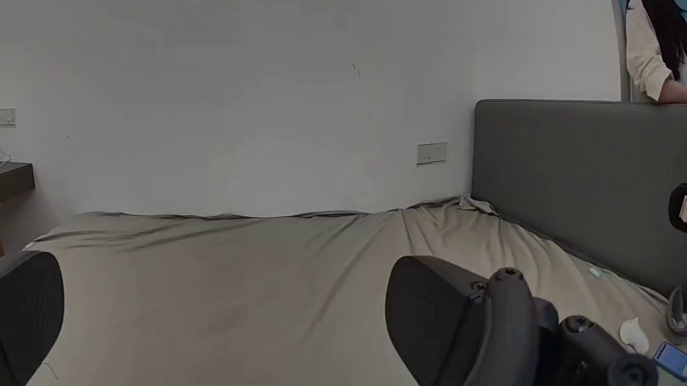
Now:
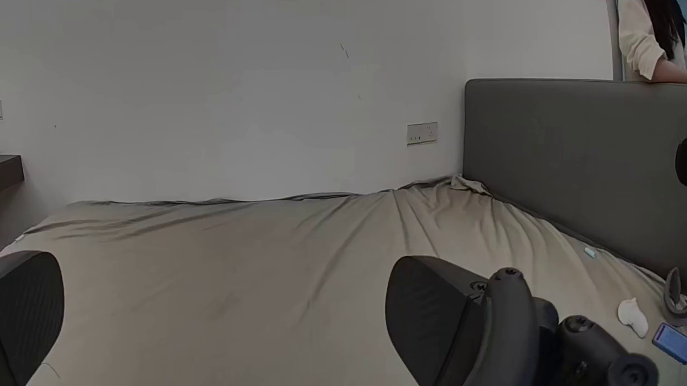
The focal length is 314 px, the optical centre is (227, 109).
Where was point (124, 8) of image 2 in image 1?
[140, 22]
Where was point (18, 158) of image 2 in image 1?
[30, 166]
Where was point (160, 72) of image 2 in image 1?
[174, 87]
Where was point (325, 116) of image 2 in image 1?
[336, 135]
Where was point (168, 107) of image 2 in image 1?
[181, 122]
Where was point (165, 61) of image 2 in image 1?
[179, 77]
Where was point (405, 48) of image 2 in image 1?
[416, 69]
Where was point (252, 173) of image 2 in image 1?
[262, 189]
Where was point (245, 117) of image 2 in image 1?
[257, 134]
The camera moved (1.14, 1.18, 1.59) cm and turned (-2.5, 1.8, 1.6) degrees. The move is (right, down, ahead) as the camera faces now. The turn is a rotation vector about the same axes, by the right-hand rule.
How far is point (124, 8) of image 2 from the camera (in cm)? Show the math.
In image 1: (140, 22)
Lens distortion: too large to triangulate
Depth by eye ≈ 132.0 cm
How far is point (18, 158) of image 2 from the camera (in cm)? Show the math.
In image 1: (30, 166)
Lens distortion: too large to triangulate
Depth by eye ≈ 138.6 cm
